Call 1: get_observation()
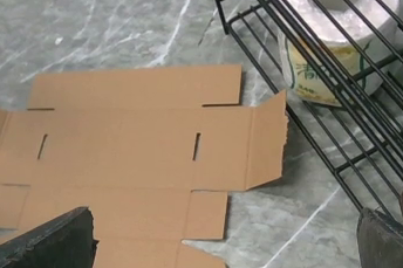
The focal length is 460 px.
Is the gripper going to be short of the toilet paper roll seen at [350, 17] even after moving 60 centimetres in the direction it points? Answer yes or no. No
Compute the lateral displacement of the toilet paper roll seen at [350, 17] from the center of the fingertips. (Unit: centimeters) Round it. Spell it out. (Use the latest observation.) Nine centimetres to the right
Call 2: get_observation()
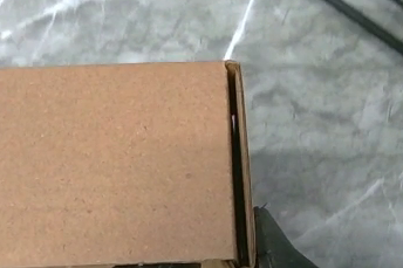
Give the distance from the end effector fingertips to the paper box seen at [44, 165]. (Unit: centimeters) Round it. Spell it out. Six centimetres
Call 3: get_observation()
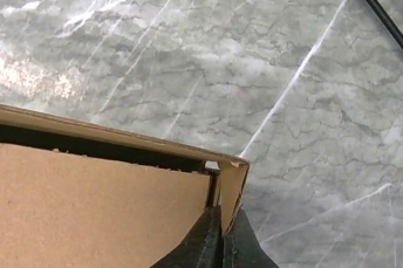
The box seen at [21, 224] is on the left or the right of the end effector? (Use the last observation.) Left
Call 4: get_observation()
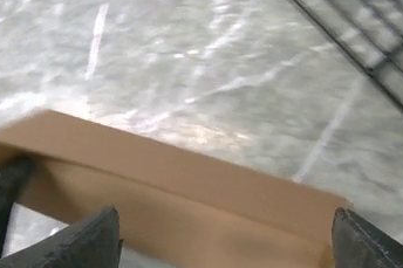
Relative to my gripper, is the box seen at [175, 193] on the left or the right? Left
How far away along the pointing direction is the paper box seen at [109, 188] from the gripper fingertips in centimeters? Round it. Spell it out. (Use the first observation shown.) Nineteen centimetres
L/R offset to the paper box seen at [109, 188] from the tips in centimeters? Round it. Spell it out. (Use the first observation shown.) Thirteen centimetres to the left
